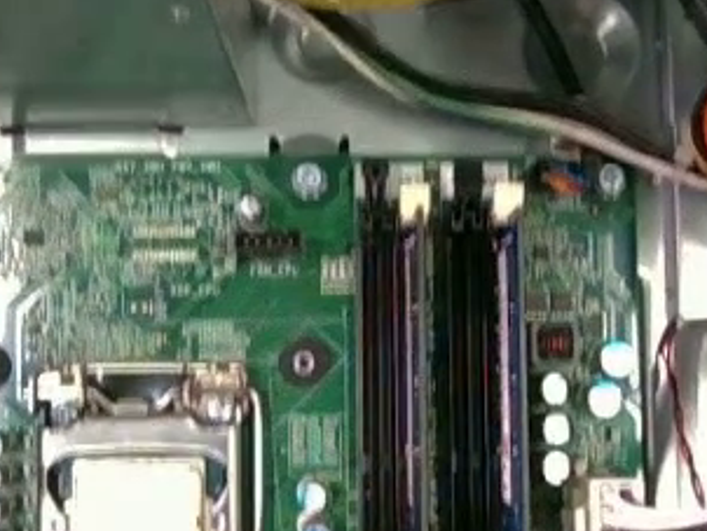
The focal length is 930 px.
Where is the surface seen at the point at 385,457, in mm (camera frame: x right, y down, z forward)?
(7, 45, 214)

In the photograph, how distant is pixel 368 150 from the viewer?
0.235 m

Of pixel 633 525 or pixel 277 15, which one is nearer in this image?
pixel 633 525

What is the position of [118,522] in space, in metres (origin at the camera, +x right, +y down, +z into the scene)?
(-0.053, 0.059, 0.209)

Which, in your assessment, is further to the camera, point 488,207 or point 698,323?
point 698,323

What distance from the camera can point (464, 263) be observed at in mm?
214

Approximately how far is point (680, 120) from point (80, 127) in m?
0.148

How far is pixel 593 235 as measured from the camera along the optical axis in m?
0.224

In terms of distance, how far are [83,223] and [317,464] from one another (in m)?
0.080

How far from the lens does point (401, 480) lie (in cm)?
21.3

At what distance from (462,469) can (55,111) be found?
4.95 inches

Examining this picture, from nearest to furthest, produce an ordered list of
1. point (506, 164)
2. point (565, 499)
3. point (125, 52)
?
point (125, 52) < point (565, 499) < point (506, 164)

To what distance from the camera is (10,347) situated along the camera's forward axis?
0.218 meters

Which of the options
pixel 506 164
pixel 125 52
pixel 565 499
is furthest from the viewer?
pixel 506 164

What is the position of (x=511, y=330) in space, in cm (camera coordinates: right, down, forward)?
(3.5, 1.5, 20.2)

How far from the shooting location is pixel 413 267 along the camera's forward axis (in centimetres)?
21.7

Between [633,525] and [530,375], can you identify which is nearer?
[633,525]

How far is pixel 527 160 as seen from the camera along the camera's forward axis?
0.742ft

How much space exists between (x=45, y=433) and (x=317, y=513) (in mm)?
65

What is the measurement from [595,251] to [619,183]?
0.057ft

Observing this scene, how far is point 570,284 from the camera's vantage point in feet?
0.728

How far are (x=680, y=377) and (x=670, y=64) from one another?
0.079 metres

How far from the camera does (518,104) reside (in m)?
0.223
